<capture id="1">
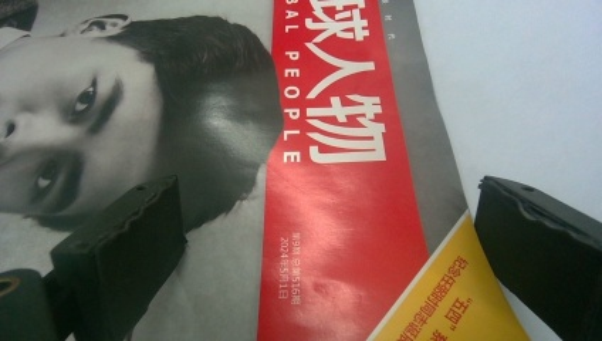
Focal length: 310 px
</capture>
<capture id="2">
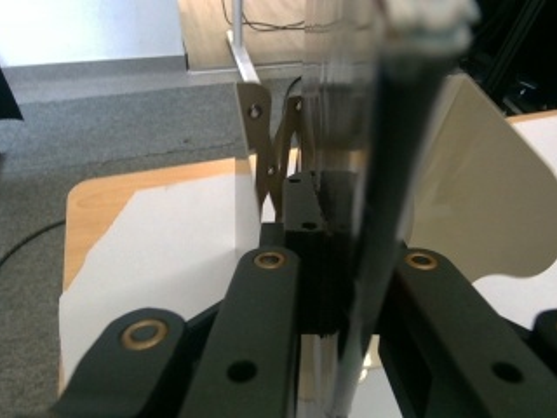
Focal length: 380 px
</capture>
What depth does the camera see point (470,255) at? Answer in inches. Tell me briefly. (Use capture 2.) From the lens, point (470,255) is about 10.5 inches away.
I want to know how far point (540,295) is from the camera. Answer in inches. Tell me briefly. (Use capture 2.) Judging by eye, point (540,295) is 13.4 inches from the camera.
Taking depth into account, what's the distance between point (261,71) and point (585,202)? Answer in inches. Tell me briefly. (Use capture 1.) The distance separating point (261,71) and point (585,202) is roughly 4.8 inches.
